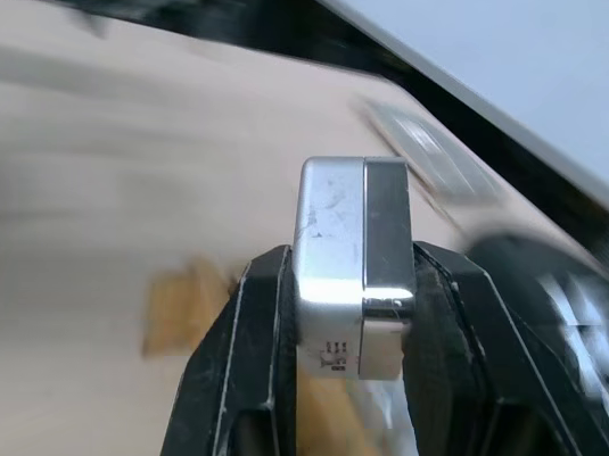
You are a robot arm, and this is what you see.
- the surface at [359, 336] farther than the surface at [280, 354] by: 2cm
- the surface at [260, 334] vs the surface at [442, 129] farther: the surface at [442, 129]
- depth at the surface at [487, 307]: 7cm
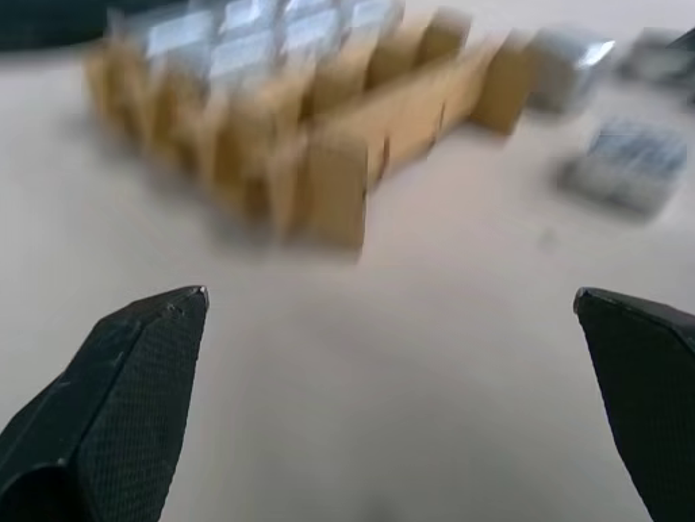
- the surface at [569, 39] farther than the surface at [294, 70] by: 5cm
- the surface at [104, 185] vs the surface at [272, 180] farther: the surface at [104, 185]
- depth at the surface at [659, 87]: 35cm
